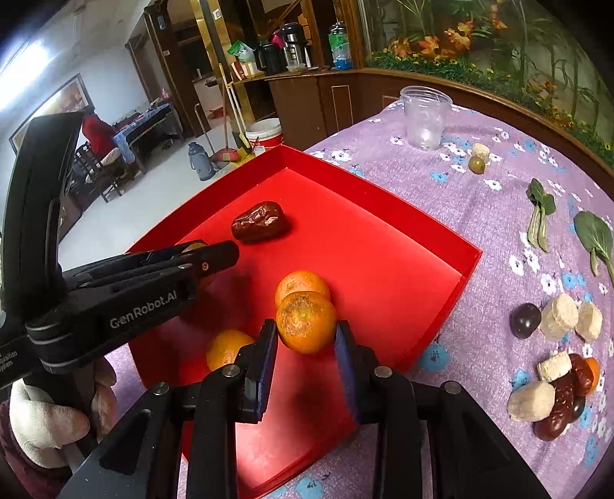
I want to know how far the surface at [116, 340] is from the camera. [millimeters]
64 millimeters
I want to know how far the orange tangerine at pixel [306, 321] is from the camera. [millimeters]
109 millimeters
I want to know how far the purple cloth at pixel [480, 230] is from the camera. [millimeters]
185 millimeters
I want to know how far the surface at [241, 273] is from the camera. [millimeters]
193 millimeters
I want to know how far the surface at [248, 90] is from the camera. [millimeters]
1506 millimeters
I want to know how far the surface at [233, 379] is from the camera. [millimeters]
74 millimeters
